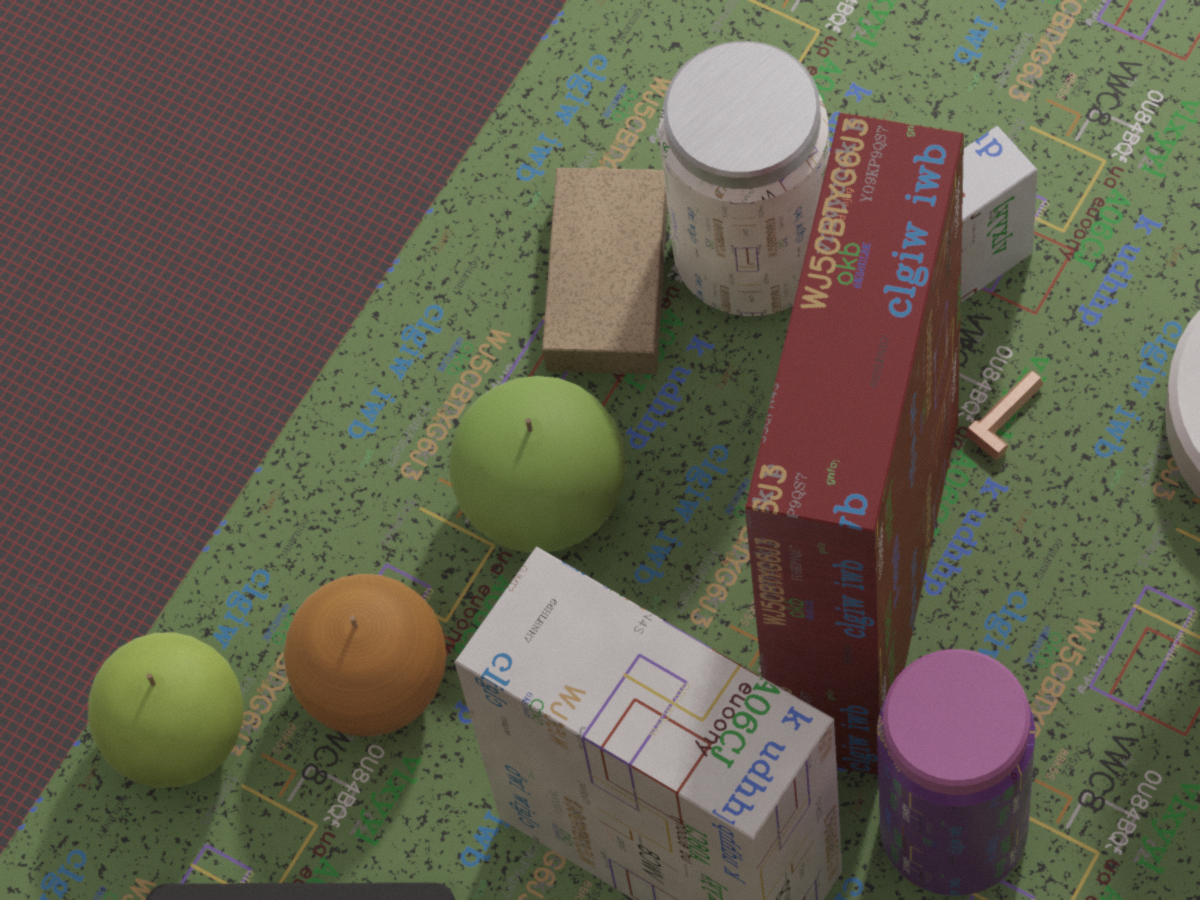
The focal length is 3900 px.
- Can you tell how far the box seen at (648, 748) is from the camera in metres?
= 1.62
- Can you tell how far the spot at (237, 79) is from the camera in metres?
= 3.07
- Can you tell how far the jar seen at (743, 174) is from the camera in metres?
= 1.79
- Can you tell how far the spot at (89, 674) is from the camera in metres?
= 2.86
